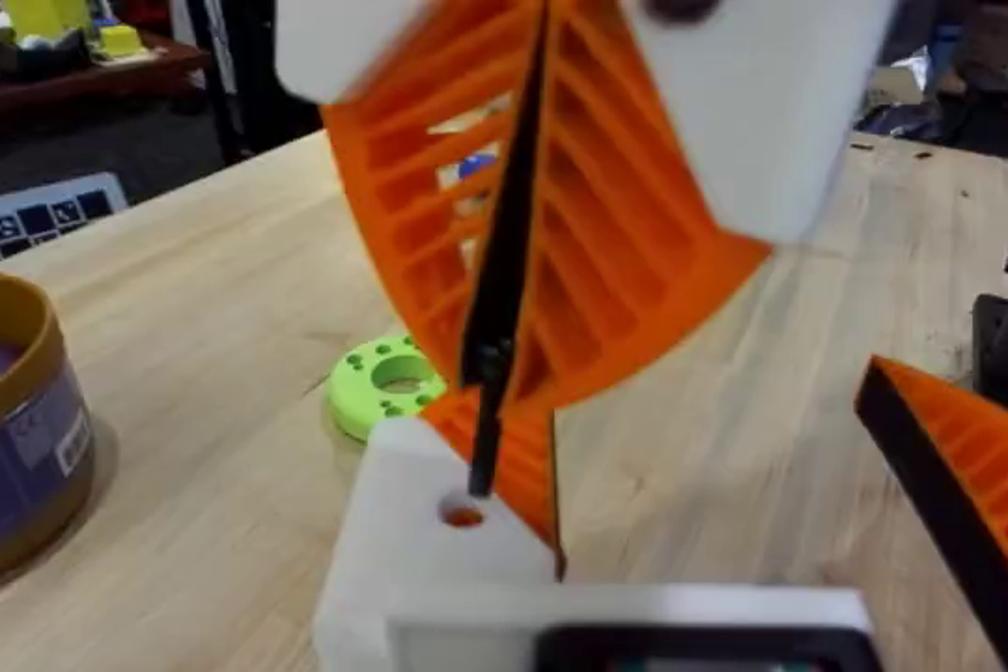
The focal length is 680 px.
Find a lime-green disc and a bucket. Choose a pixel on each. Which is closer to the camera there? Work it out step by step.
Lime-green disc: at (391, 381), depth ~ 43.1 cm
Bucket: at (2, 448), depth ~ 28.3 cm
Comparison: 28.3 < 43.1
Closer: bucket
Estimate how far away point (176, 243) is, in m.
0.571
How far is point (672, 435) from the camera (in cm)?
40.9
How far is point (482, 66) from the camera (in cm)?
12.5
